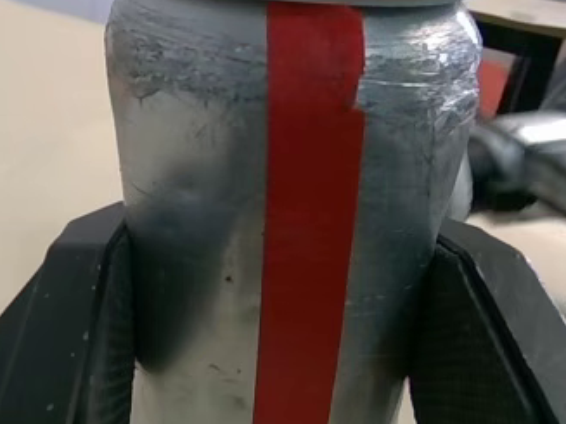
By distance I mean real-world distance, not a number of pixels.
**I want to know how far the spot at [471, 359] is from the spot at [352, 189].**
22 millimetres

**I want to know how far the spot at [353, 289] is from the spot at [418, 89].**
23 millimetres

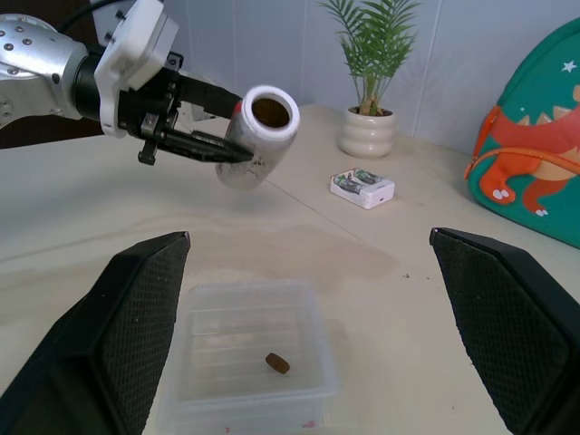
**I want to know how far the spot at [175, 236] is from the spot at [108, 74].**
199 millimetres

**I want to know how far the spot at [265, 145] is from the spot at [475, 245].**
223 millimetres

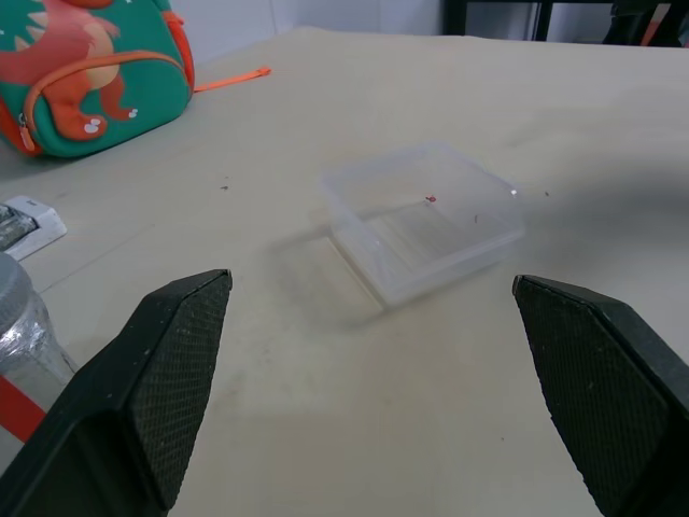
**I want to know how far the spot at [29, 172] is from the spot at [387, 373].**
470 millimetres

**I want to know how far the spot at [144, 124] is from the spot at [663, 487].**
567 millimetres

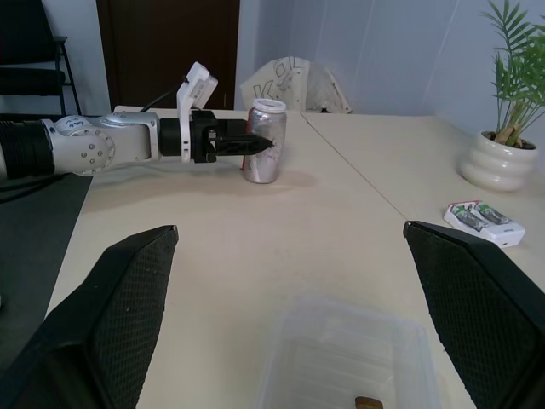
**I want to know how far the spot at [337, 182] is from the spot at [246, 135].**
166 millimetres

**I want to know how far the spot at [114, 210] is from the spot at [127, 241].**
334 millimetres

